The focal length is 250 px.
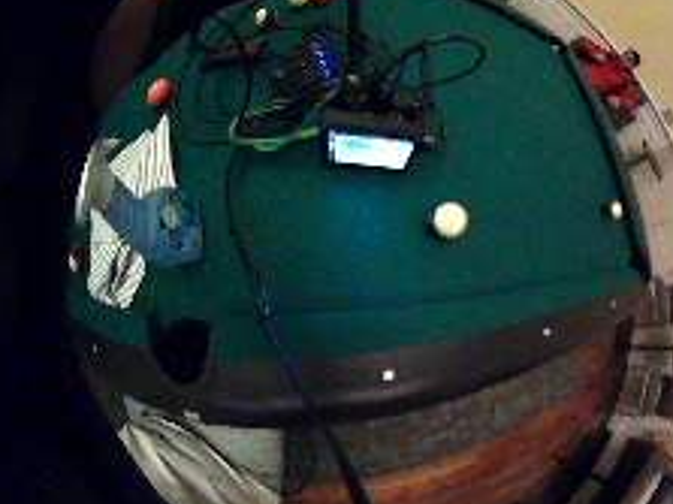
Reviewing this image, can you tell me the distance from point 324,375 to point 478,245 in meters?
0.30

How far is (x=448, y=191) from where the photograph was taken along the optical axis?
0.35 m

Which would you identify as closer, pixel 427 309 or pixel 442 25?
pixel 427 309

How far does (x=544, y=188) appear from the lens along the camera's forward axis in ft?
1.16

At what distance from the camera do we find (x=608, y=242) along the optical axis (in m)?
0.33

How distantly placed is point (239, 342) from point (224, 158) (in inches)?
10.39

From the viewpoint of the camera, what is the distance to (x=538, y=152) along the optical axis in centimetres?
36.3

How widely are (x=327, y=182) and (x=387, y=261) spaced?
0.14 meters

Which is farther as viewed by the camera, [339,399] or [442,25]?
[442,25]

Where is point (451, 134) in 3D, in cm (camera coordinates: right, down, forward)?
(19.1, -21.0, 36.9)

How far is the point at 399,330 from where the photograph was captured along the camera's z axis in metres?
0.30

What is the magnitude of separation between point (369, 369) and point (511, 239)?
30.9 cm

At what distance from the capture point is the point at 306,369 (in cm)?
29.8

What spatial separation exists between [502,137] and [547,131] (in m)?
0.17

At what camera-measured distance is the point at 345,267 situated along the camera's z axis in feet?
1.11

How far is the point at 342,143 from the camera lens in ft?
0.93

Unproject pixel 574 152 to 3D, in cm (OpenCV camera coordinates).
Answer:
(56.3, -24.7, 36.4)

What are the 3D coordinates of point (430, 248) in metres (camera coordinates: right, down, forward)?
(0.135, -0.004, 0.342)

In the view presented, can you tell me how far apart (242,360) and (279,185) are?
0.786 ft

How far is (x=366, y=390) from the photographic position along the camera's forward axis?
0.954ft
